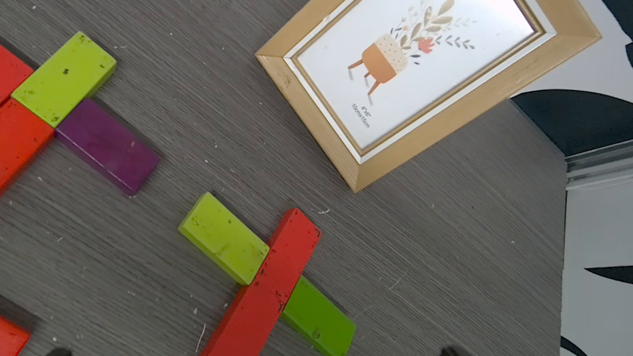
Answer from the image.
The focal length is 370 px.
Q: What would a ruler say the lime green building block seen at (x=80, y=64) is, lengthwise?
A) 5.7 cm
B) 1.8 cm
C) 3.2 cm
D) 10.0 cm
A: A
